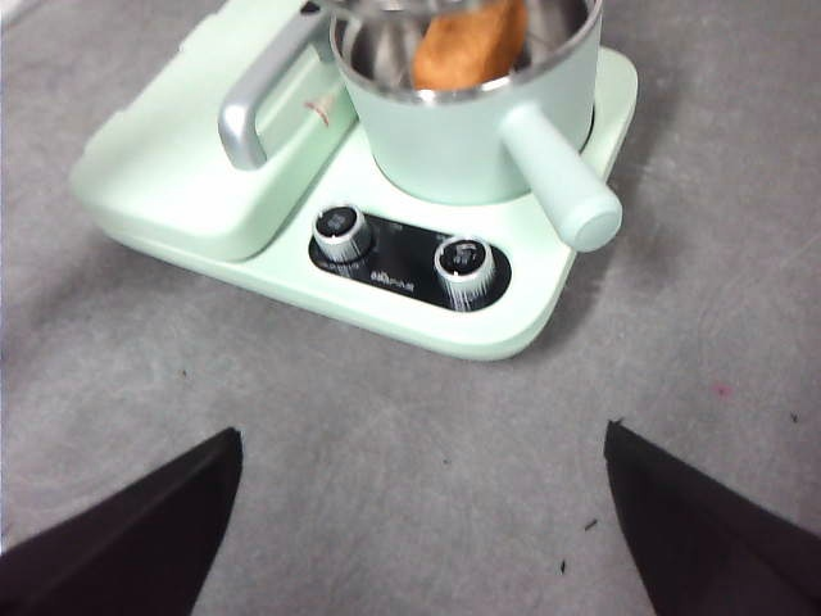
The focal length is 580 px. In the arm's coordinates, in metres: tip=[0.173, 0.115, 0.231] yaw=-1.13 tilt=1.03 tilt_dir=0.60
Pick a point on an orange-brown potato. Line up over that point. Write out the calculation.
Orange-brown potato: at (471, 48)
Going straight down, the gripper lands at: (529, 613)
Error right in the image ≈ 0.011 m (measured in the arm's xy plane; from this camera angle, the point appears left of the landing spot)
Error up in the image ≈ 0.260 m
Image right, in the arm's axes = (cos(yaw), sin(yaw)) = (cos(-1.13), sin(-1.13)) = (0.427, -0.904)
Image up, in the arm's axes = (-sin(yaw), cos(yaw)) = (0.904, 0.427)
Move = error right * image right + error up * image up = 0.011 * (0.427, -0.904) + 0.260 * (0.904, 0.427) = (0.240, 0.101) m
Goal = tip + move = (0.173, 0.115) + (0.240, 0.101) = (0.413, 0.216) m
Length of the move = sqrt(0.240^2 + 0.101^2) = 0.260 m
Already lined up (within 0.02 m)? 0.260 >= 0.02, so no
